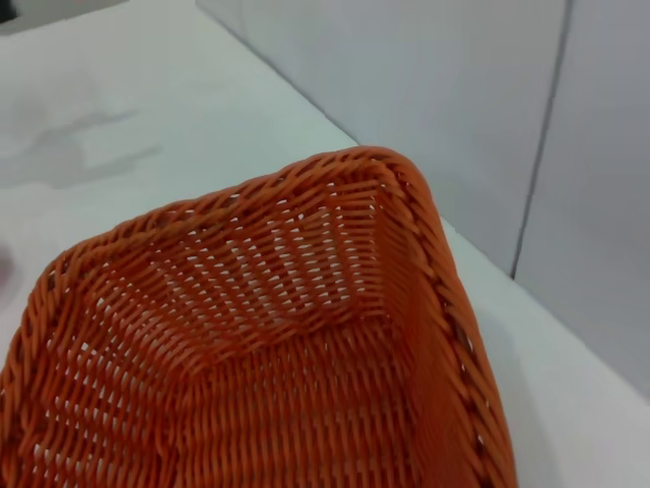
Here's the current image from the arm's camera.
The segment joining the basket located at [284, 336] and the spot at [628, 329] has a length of 19.4cm.
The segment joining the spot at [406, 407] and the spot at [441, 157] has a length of 16.3cm.
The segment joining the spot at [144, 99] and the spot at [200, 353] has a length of 32.0cm.
